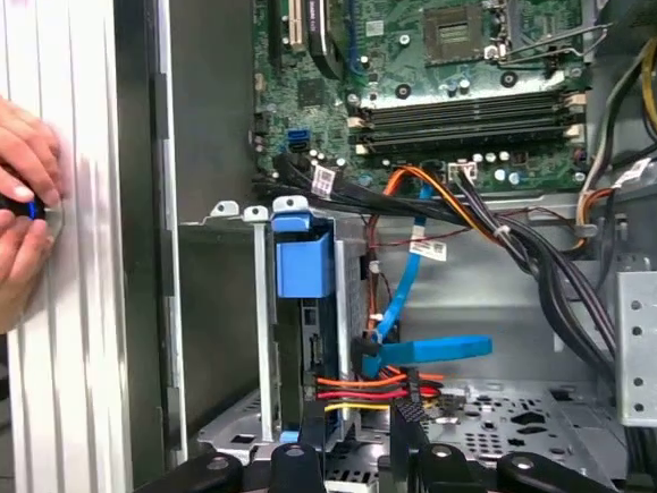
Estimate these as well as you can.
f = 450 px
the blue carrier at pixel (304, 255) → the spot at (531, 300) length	21cm.
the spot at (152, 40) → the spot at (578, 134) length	26cm.
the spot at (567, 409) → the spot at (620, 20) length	25cm.
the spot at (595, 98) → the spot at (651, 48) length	4cm.
